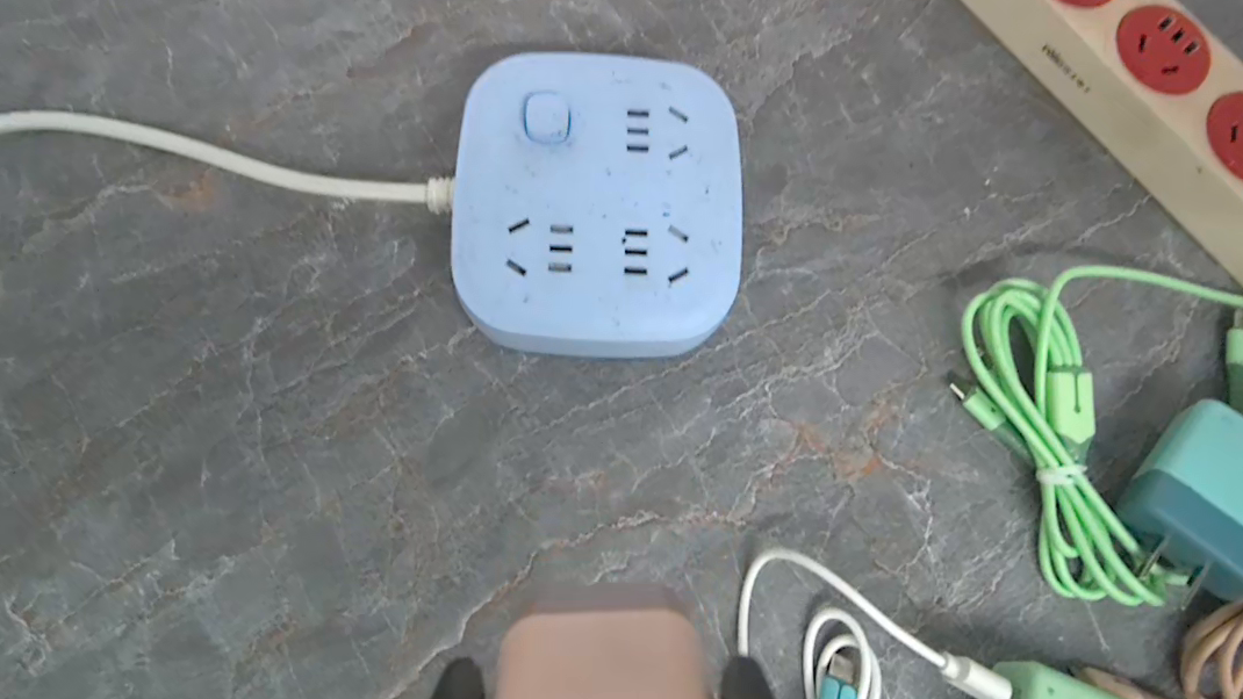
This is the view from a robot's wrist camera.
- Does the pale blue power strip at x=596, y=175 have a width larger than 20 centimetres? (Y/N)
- N
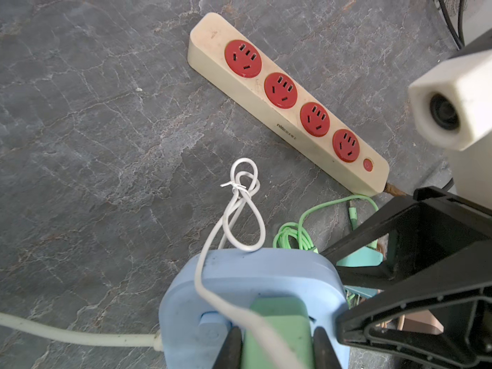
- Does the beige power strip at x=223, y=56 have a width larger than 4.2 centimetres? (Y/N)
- Y
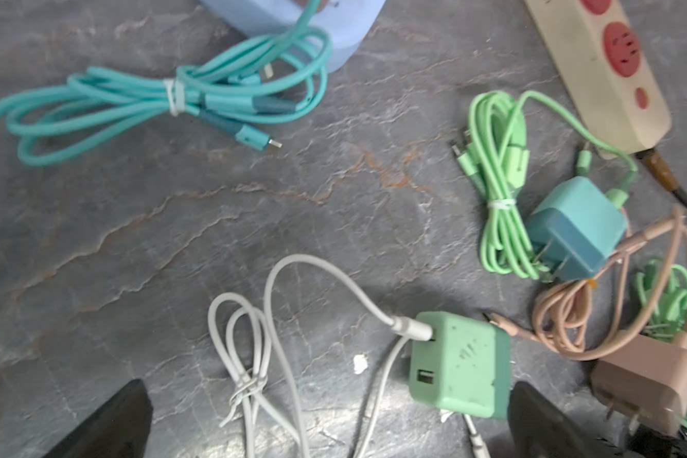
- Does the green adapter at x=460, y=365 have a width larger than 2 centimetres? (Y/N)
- Y
